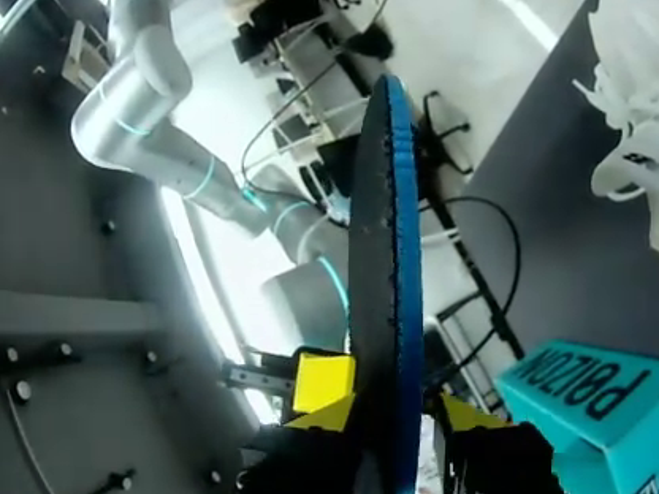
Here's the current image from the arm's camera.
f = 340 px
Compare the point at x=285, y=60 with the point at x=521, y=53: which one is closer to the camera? The point at x=521, y=53
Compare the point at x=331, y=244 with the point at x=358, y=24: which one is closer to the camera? The point at x=331, y=244
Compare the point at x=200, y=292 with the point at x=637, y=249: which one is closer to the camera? The point at x=637, y=249
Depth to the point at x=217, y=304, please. 10.6 ft
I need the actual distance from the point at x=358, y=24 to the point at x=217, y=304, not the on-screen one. 10.0 ft
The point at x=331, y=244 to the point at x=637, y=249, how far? 1.3 ft
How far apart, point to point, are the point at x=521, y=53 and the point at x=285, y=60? 9.2 ft
